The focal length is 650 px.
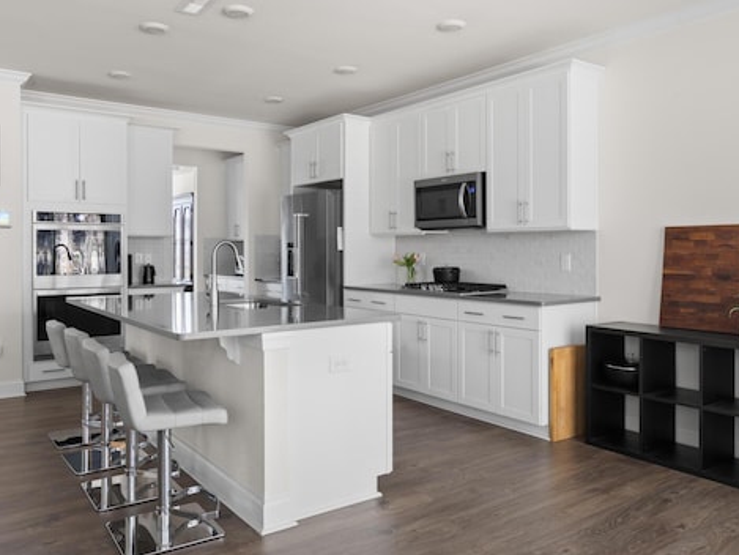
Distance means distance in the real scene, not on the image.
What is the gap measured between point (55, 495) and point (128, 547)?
2.69ft

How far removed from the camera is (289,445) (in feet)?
9.47

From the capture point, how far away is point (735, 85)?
379 centimetres

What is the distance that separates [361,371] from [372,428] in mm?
293

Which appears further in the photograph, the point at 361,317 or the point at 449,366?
the point at 449,366

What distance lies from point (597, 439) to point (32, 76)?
5126mm

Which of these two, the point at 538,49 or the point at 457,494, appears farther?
the point at 538,49

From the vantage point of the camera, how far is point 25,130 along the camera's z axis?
5.38 m

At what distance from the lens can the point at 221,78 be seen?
537 centimetres

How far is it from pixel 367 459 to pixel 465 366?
1.65 metres

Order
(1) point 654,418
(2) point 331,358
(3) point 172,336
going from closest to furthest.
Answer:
(3) point 172,336, (2) point 331,358, (1) point 654,418

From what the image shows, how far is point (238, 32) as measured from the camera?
168 inches

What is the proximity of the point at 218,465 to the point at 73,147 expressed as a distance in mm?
3673

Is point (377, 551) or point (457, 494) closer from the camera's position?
point (377, 551)

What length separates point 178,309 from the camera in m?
3.34

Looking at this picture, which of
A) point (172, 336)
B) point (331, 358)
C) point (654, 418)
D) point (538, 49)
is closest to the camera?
point (172, 336)

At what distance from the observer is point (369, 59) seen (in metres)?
4.89

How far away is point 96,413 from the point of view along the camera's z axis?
4780 mm

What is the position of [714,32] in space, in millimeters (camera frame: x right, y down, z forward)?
(2037, -1448, 3875)

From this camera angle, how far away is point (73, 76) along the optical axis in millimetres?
5284

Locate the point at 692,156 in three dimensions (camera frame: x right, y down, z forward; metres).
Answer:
(1.96, -0.73, 3.99)

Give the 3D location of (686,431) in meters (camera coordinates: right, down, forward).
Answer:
(1.94, 0.94, 4.03)

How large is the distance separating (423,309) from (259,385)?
2390 millimetres
